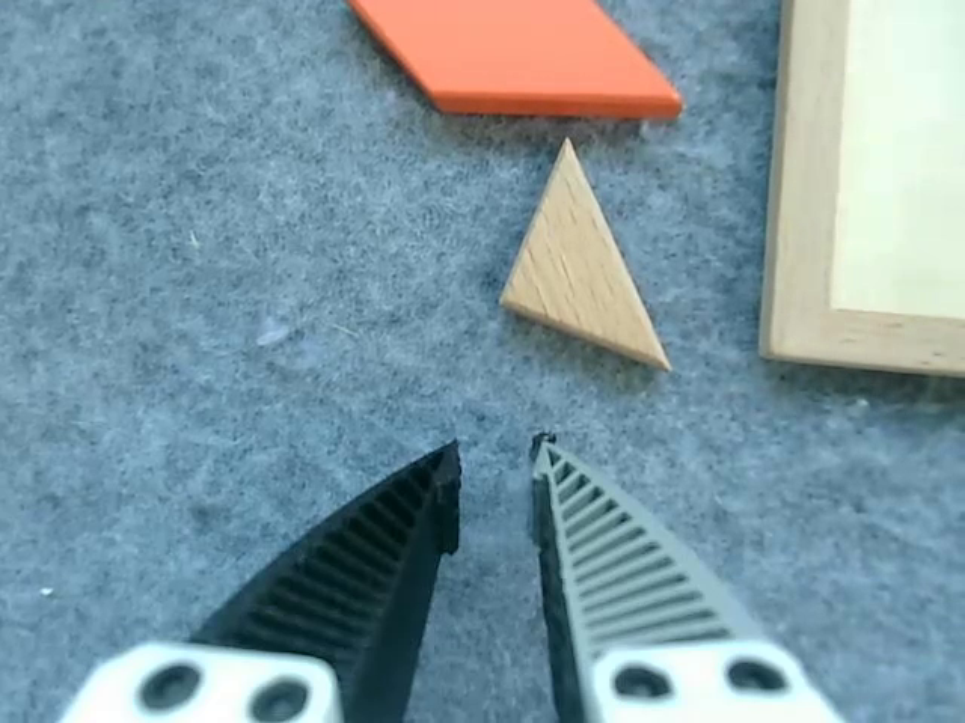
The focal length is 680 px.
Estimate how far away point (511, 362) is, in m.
0.138
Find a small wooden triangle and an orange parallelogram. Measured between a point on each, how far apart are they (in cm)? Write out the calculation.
Small wooden triangle: pixel (582, 270), depth ≈ 12.9 cm
Orange parallelogram: pixel (513, 53), depth ≈ 13.3 cm
Gap across the image ≈ 4.5 cm
Depth gap = 13.3 − 12.9 = 0.4 cm
Straight-line distance = √(gap across the image² + depth gap²) = √(4.5² + 0.4²) = 4.5 cm
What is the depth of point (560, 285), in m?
0.129
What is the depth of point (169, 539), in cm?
14.5
